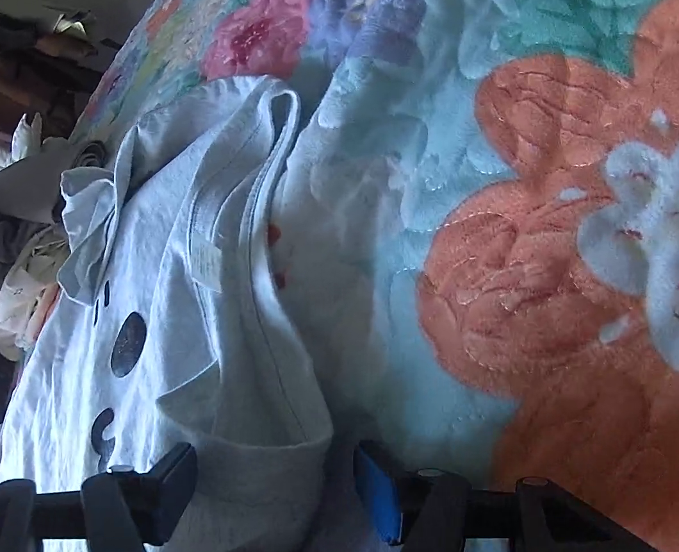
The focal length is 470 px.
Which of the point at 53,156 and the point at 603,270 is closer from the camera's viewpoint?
the point at 603,270

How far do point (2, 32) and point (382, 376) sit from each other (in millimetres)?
1298

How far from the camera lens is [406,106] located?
188 mm

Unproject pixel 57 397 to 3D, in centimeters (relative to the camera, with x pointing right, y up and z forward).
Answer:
(-26.5, -10.9, 38.3)

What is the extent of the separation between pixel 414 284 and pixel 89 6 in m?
1.488

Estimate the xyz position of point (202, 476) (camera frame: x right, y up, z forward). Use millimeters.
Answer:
(-39, -57, 125)

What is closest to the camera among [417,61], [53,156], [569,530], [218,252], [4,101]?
[569,530]

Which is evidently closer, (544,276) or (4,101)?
(544,276)

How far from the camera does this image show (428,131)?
0.590 feet

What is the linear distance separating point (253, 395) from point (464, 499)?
0.294ft

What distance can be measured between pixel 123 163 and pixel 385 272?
25.1cm

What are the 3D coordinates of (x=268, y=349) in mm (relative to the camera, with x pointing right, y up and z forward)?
(-27, -27, 177)

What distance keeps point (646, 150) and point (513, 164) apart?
4.6 centimetres

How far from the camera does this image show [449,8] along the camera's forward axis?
0.178 metres

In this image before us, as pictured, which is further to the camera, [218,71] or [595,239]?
[218,71]

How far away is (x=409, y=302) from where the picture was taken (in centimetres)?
16.0

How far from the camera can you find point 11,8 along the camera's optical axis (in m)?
0.880

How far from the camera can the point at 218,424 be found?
141 millimetres

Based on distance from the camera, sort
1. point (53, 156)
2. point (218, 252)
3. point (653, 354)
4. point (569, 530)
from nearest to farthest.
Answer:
point (569, 530) → point (653, 354) → point (218, 252) → point (53, 156)

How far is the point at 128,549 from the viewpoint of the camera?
0.058 m

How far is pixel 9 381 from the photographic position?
619mm

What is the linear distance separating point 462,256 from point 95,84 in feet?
4.243

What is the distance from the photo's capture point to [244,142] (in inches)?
10.35
